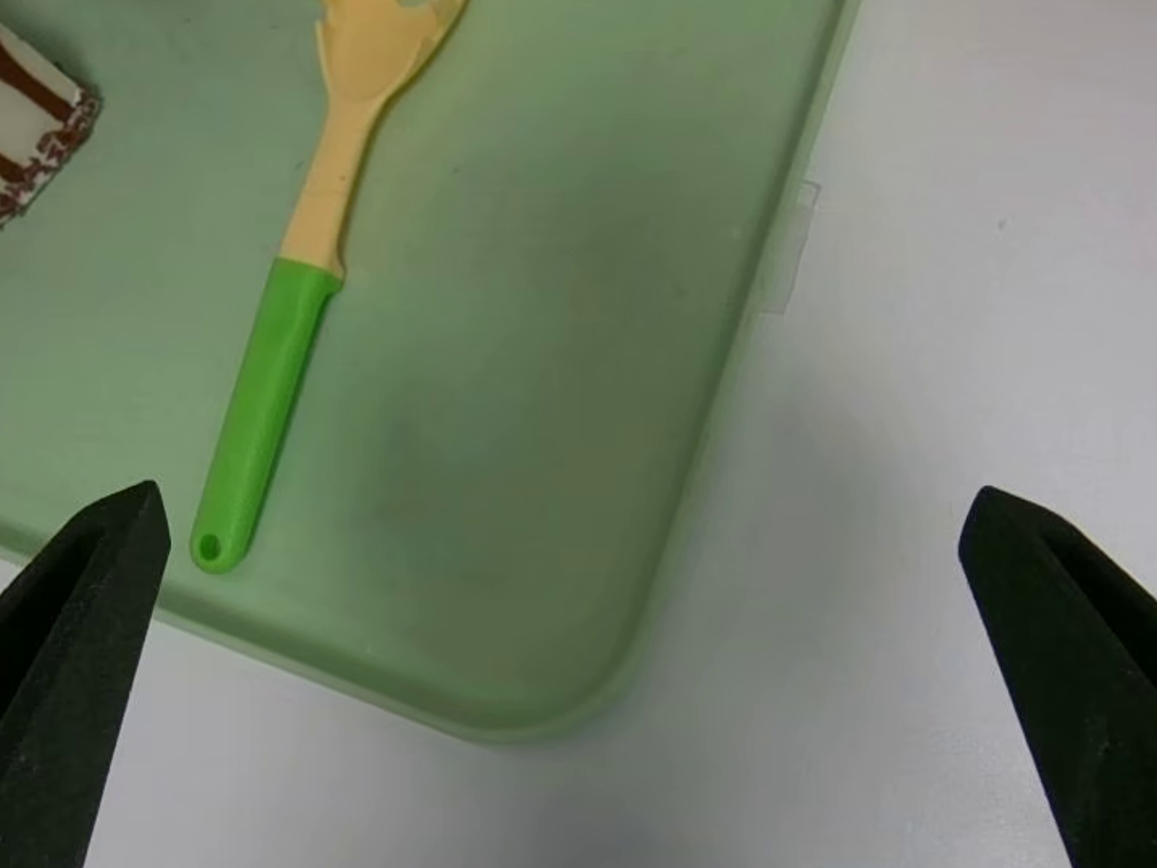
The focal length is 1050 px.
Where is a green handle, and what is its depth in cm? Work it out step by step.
Position in the image: (300, 289)
Edge pixels: (204, 568), (309, 266)
Size in the image = sqrt((309 - 204)^2 + (568 - 266)^2) = 320 px
Real size: about 7.7 cm
Distance from the camera = focal length * real size / size in the image = 1050 * 7.7 / 320 = 25.3 cm
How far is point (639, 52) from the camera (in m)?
0.243
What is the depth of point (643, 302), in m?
0.238
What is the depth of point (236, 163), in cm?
27.1
